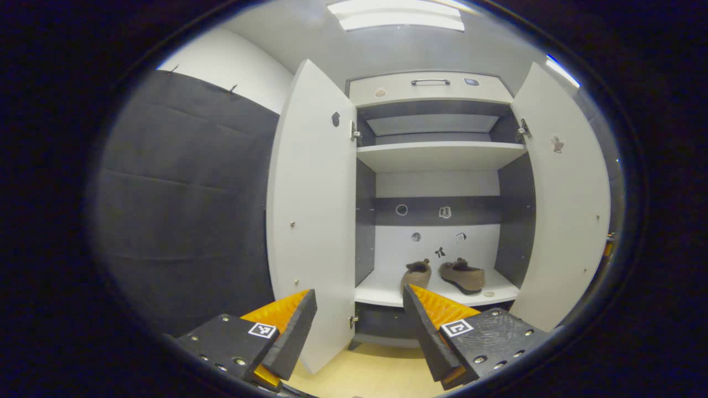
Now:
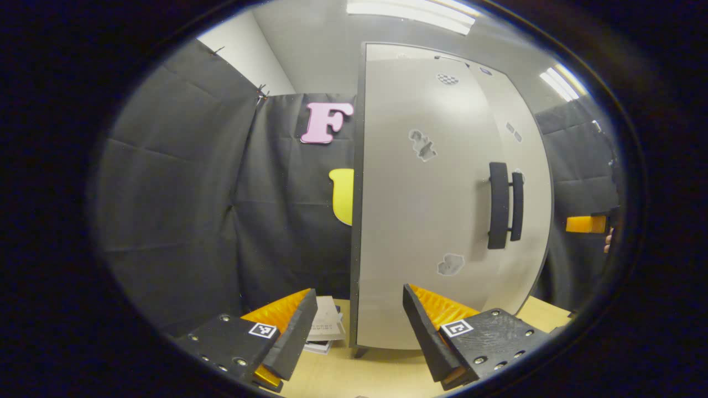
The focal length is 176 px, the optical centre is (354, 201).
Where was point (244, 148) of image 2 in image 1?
hidden
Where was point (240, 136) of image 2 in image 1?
hidden
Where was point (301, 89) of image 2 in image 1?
hidden
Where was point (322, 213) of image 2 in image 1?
hidden
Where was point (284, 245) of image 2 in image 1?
hidden
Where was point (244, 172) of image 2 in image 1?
hidden
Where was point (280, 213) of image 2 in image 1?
hidden
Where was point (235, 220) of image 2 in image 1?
hidden
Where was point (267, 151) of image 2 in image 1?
hidden
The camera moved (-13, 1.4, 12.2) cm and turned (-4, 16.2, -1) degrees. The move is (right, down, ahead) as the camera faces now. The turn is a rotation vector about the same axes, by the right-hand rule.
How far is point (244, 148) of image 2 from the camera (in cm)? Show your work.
Same point in image 1: hidden, so can't triangulate
Estimated depth ≈ 89.8 cm
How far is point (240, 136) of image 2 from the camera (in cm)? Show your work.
Same point in image 1: hidden, so can't triangulate
Estimated depth ≈ 85.6 cm
